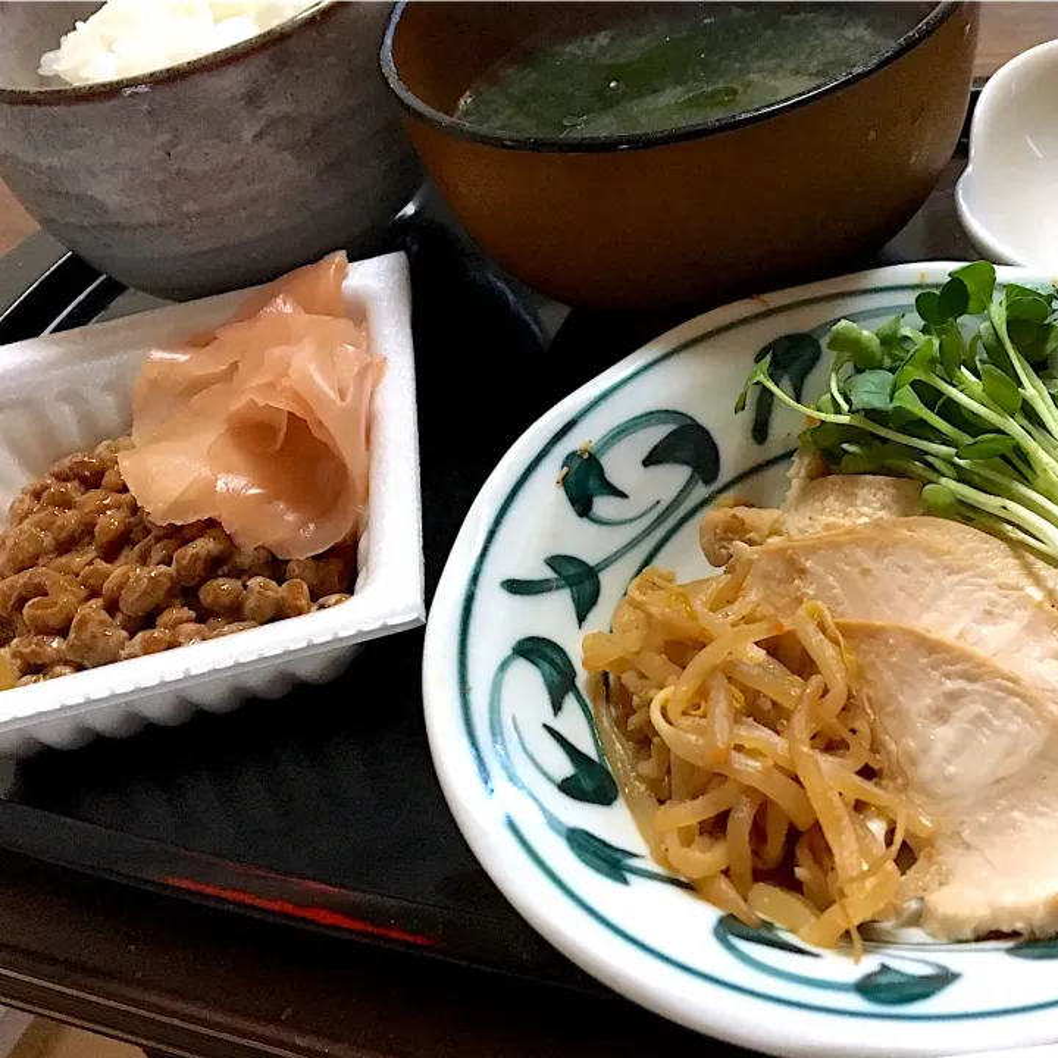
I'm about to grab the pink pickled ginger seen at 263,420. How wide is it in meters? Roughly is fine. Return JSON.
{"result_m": 0.05}
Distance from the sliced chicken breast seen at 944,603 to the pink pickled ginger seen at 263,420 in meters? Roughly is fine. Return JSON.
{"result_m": 0.15}
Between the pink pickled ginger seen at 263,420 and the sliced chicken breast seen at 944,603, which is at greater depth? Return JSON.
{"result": "pink pickled ginger"}
